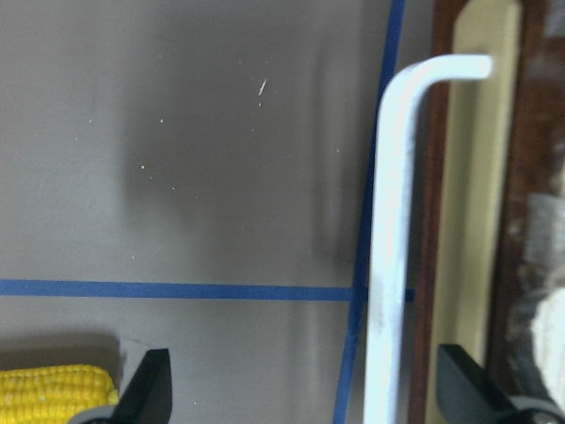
Weighing the white bent handle against the corn, the one closer to the hand is the white bent handle.
